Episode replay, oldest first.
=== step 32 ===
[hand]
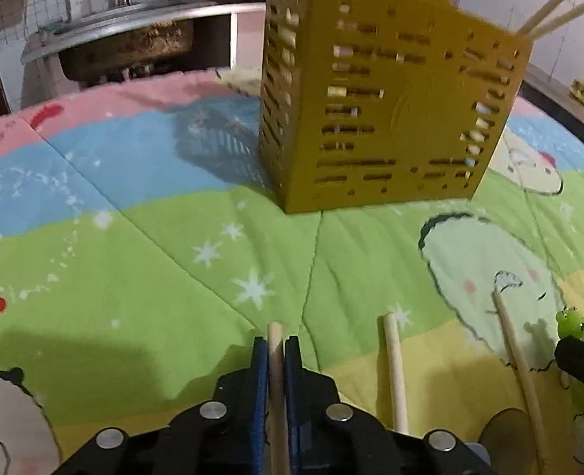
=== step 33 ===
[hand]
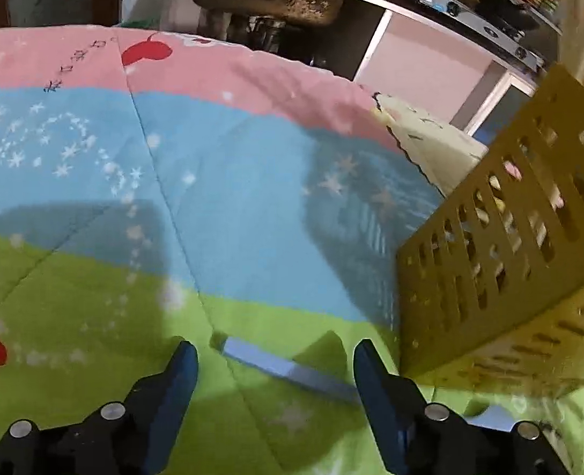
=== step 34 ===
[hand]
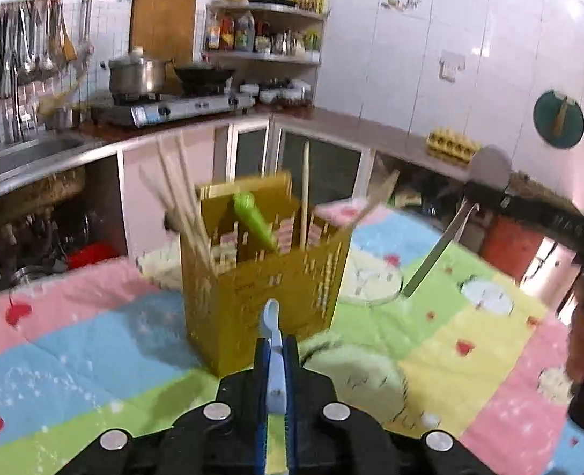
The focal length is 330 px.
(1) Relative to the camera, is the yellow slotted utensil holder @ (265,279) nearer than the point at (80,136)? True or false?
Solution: True.
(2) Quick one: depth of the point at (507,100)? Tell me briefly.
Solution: I'd estimate 148.6 cm.
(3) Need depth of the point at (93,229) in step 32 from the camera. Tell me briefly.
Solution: Depth: 16.1 cm.
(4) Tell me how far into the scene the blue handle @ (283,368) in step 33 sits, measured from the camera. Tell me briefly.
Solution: That's 11.9 cm.
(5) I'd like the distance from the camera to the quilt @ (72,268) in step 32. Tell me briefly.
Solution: It's 14.4 cm away.
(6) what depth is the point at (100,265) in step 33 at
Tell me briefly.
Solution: 11.8 cm, roughly.
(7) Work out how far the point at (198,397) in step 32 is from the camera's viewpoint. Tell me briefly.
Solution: Roughly 11.4 cm.
